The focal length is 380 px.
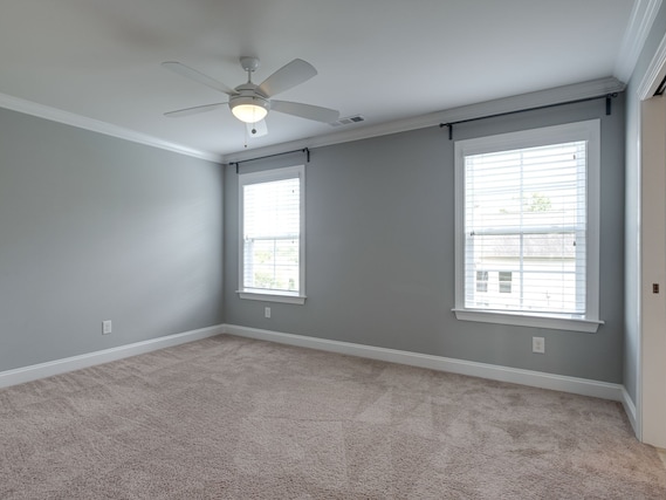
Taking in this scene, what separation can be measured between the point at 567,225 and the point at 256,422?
9.42ft

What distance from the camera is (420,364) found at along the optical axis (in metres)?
3.87

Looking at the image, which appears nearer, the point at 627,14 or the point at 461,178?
the point at 627,14

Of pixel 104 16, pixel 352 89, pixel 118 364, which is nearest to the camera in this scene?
pixel 104 16

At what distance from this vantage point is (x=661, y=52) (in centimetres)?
197

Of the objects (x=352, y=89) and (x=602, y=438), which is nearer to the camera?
(x=602, y=438)

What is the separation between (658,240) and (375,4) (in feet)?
7.13

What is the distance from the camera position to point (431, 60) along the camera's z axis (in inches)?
108

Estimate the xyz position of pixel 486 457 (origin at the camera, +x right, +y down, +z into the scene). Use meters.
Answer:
(0.87, 1.18, 2.23)

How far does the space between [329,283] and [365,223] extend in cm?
84

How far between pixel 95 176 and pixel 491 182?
393 centimetres

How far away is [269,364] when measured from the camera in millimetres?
3925

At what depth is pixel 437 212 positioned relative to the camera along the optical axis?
379 centimetres

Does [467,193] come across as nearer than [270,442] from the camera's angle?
No

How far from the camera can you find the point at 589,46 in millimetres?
2579

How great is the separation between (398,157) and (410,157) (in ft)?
0.42

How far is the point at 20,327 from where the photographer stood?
334 centimetres

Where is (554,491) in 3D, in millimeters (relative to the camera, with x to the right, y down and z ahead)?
(1087, 1188, 1935)

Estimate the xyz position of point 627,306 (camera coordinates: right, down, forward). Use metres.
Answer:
(2.16, 0.41, 2.91)

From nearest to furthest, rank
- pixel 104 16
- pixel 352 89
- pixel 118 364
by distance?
pixel 104 16, pixel 352 89, pixel 118 364

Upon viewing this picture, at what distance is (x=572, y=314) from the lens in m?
3.24

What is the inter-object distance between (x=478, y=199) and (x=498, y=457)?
85.9 inches

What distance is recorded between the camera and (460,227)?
12.0 ft
